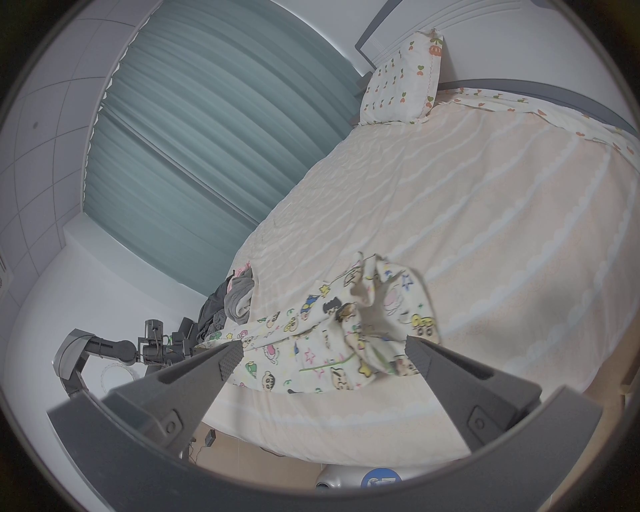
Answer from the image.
What is the depth value of the spot at column 205, row 171?

136.4 centimeters

Roughly how far is the spot at column 433, row 326 from the spot at column 252, row 282 in the actual scene?

70.1 centimeters

How far is the spot at column 188, row 166 located from the spot at column 205, row 171?

19.2 centimeters

Say which is nearer to the lens: the spot at column 253, row 248 or the spot at column 415, row 160.

The spot at column 415, row 160

How far is it from the spot at column 415, row 160 over to the spot at column 253, row 248?

108.6 centimeters

Depth-wise, which is further back, the spot at column 433, row 326 or the spot at column 316, row 406?

The spot at column 316, row 406

Would the spot at column 188, row 166 be farther from the viewpoint than the spot at column 252, row 282? True or false?

True

